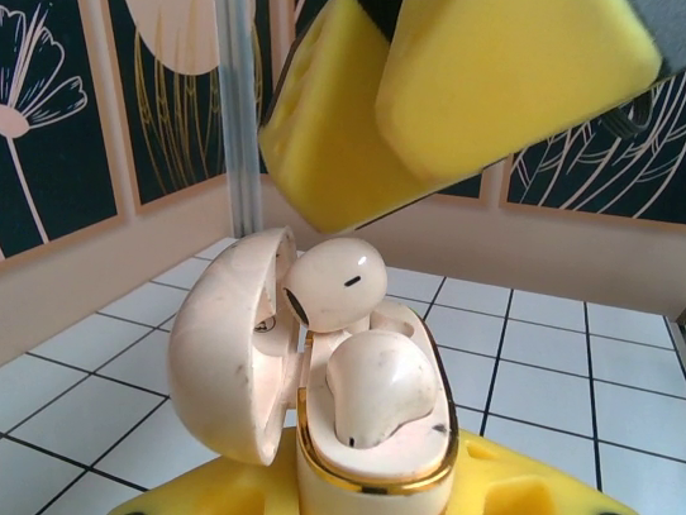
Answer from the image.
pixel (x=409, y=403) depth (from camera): 6 centimeters
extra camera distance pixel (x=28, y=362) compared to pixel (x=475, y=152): 48 centimeters
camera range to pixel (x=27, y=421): 46 centimeters
